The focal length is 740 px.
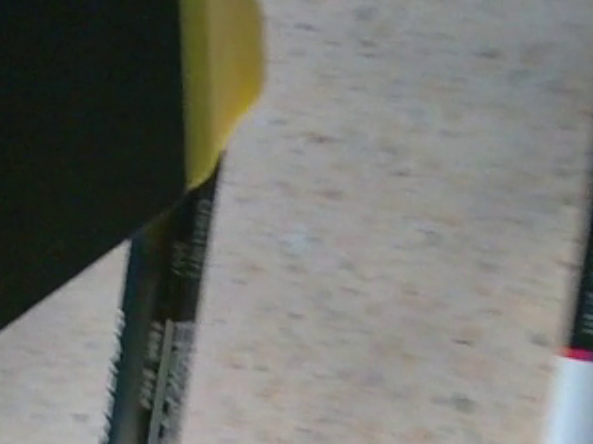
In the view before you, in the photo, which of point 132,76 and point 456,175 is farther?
point 456,175

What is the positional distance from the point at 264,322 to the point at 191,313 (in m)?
0.10

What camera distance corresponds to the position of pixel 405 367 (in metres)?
0.20

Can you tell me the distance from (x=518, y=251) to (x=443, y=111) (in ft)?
0.15

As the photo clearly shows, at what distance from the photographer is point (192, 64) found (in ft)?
0.33

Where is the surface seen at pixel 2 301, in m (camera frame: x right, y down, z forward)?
(-0.034, 0.009, 0.084)

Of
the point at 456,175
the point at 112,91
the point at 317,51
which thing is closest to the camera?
the point at 112,91

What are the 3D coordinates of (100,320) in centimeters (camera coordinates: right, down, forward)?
(-7.5, 3.8, 27.9)

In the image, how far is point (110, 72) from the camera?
3.57 inches

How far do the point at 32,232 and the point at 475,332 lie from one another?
13.5 cm

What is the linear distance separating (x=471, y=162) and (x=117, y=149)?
5.06 inches

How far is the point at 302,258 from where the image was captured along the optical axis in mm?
229

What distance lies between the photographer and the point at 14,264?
0.08 meters

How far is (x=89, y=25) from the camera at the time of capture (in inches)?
3.44

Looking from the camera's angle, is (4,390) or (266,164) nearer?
(266,164)

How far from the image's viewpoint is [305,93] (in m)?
0.24

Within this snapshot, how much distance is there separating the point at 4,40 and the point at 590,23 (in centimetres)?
15.3

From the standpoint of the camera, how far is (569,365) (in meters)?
0.17

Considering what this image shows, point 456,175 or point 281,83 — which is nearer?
point 456,175

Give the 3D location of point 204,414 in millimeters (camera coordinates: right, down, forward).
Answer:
(-31, 65, 242)

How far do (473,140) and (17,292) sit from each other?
0.14m

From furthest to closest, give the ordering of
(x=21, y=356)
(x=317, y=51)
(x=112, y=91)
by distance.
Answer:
(x=21, y=356) > (x=317, y=51) > (x=112, y=91)

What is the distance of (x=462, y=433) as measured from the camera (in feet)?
0.62
